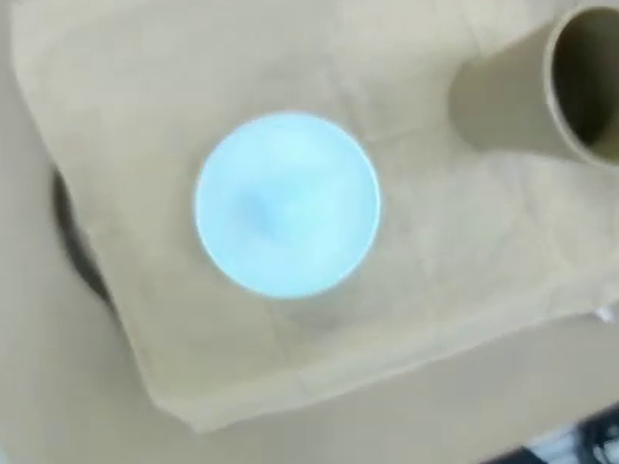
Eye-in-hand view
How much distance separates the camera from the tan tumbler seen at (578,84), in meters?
The depth is 0.300 meters.
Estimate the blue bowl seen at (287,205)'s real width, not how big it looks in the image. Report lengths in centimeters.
11.7 centimeters or so.
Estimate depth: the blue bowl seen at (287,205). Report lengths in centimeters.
Somewhere near 34.9 centimeters.
